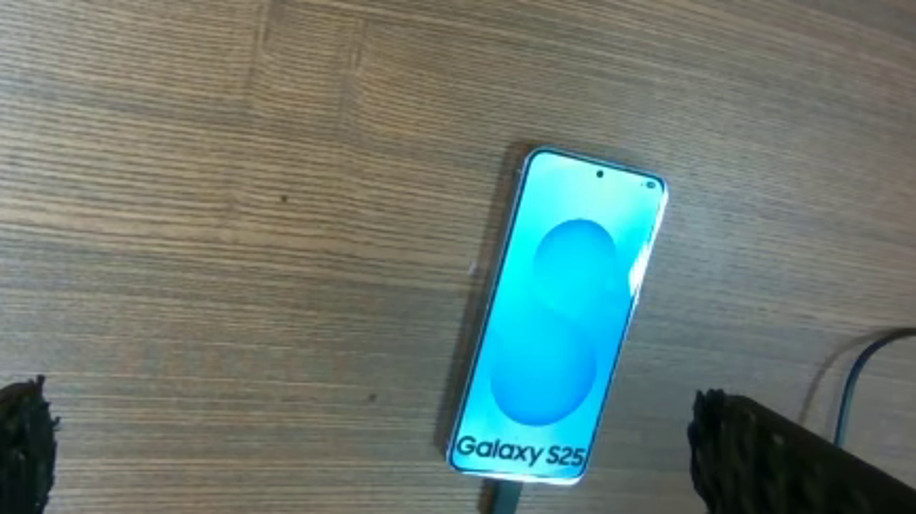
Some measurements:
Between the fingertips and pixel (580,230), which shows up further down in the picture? the fingertips
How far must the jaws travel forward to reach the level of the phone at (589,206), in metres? 0.190 metres
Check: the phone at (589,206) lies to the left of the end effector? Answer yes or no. no
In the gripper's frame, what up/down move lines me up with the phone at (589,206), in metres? down 0.066 metres
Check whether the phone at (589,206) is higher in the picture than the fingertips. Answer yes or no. yes
